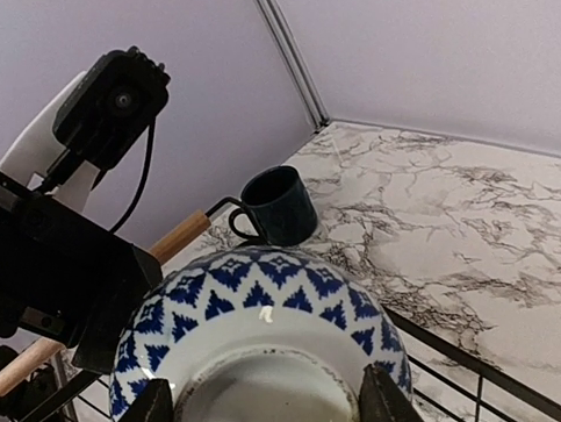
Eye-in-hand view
> From this vantage point, how far off is the surface at (389, 78)? Answer in inches.
26.0 in
> Along the viewing direction, how far away is the surface at (303, 355)? Answer in inches.
3.7 in
> How distant is the surface at (458, 276) from the surface at (299, 22)? Answer in inches.
22.7 in
> Report the depth value at the surface at (299, 22). Answer in inches.
29.1 in
> what's the real distance the surface at (452, 202) to the surface at (303, 355)
Answer in inches.
18.3 in
